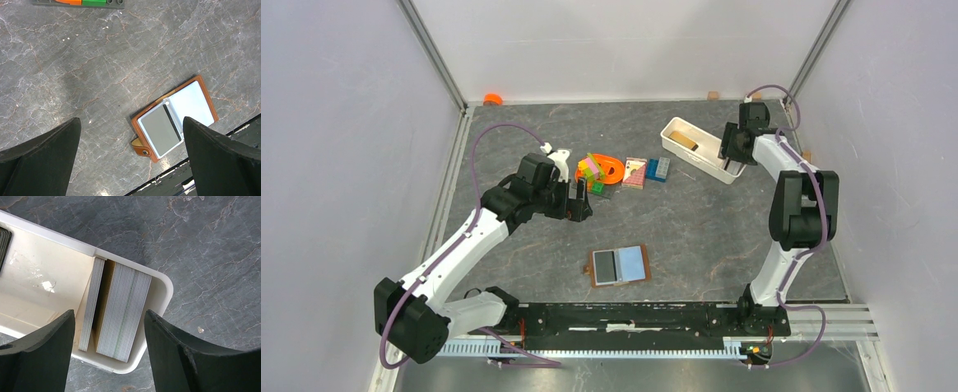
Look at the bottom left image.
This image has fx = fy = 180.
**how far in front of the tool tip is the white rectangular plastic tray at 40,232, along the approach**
3.8cm

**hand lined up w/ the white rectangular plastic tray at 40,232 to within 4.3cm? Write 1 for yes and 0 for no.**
0

